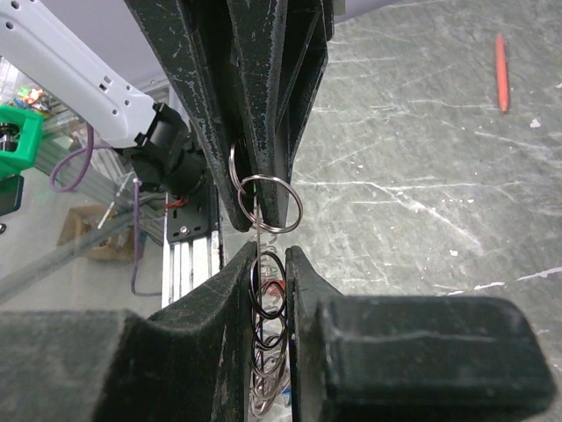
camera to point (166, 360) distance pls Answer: Approximately 0.043 m.
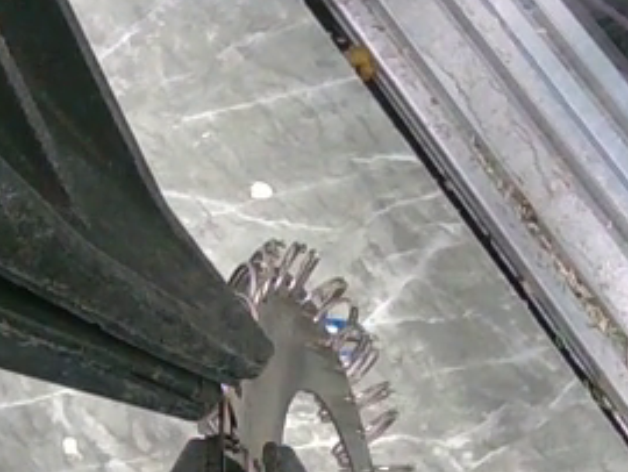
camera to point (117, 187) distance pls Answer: Approximately 0.132 m.
